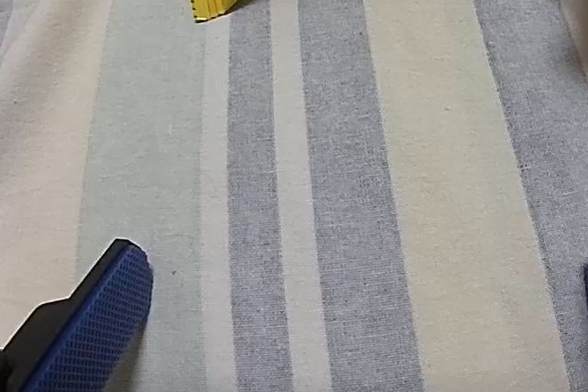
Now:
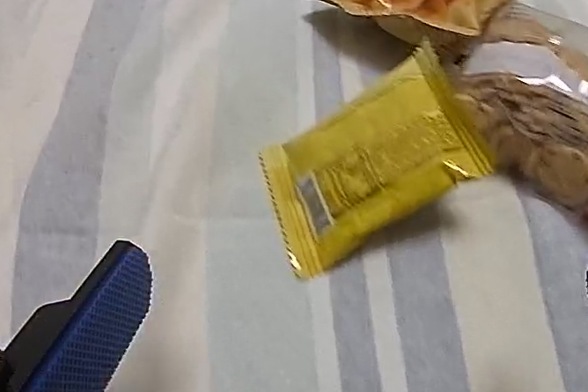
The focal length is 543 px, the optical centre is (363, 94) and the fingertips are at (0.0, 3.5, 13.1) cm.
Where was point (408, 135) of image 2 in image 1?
out of view
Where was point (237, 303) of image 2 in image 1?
[131, 54]
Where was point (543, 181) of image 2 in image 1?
out of view
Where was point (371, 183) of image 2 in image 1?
out of view
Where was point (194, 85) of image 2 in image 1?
out of view
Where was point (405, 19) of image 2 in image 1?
out of view
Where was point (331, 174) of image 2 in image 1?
out of view
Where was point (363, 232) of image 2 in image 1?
out of view
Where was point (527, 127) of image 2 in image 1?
out of view
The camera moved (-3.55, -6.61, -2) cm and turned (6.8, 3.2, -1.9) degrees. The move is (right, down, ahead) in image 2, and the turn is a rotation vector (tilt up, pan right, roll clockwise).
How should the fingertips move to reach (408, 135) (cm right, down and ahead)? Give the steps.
In image 1: out of view, so can't triangulate
Depth ≈ 17.3 cm
Right of the camera = (x - centre x) · depth / focal length = (408 - 363) · 17.3 / 543 = 1.4 cm
Down from the camera = (y - centre y) · depth / focal length = (135 - 94) · 17.3 / 543 = 1.3 cm
Offset = (right, down, depth) - fingertips = (1.4, 1.3, 17.3) - (0.0, 3.5, 13.1) = (1.4, -2.2, 4.2) cm
Between the fingers? no
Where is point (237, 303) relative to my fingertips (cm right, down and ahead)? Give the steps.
In image 1: (131, 54)
Lens distortion: too large to triangulate
Depth ≈ 16.2 cm
Right of the camera ≈ -4.1 cm
Down from the camera ≈ 6.7 cm
Offset = (right, down, depth) - fingertips = (-4.1, 6.7, 16.2) - (0.0, 3.5, 13.1) = (-4.1, 3.2, 3.1) cm
Between the fingers? no
